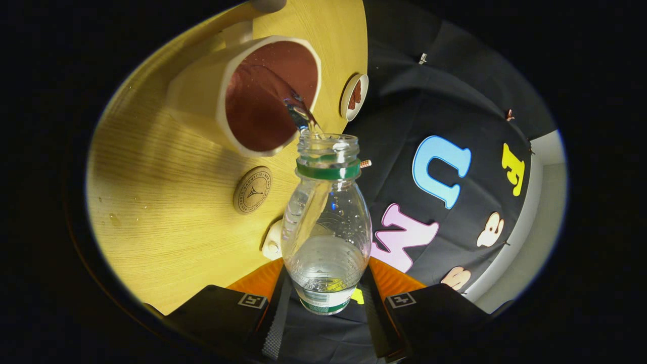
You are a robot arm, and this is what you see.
Is the gap between the camera and point (x=404, y=268) smaller than 1 m? yes
What distance is point (x=379, y=150) from the camera at? Give it in meters. Round it. Just the number. 0.65
How far away from the viewer does point (x=220, y=184) sit? Give it in meters. Round it. Just the number. 0.18
Estimate the camera's range to point (x=251, y=208). Give it in meters. Round it. Just the number. 0.25
How far from point (x=356, y=135) is point (x=251, y=208)? Give it in meters. Round it. Just the number. 0.56
What distance separates point (x=356, y=135) from the camera? Give it in meters. Round it. Just the number. 0.67
Estimate the distance from the camera to point (x=426, y=248). Give it in meters. Round it. Just the number. 0.61
